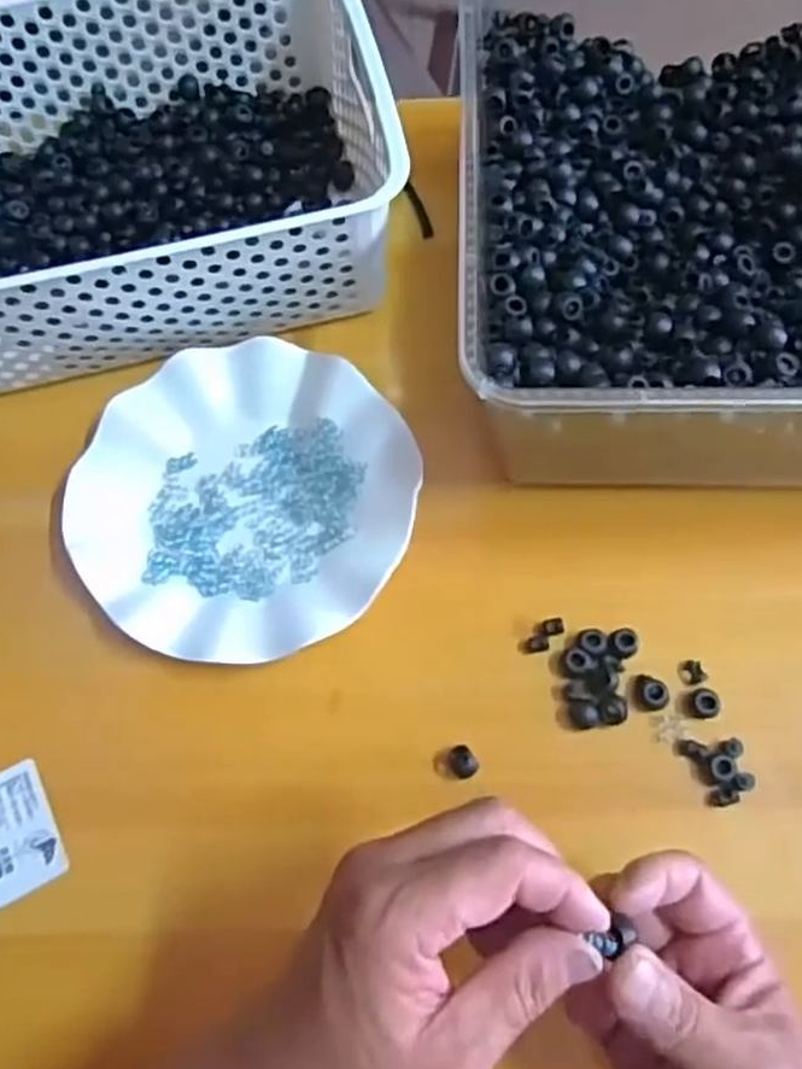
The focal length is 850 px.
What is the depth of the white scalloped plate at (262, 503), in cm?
47.4
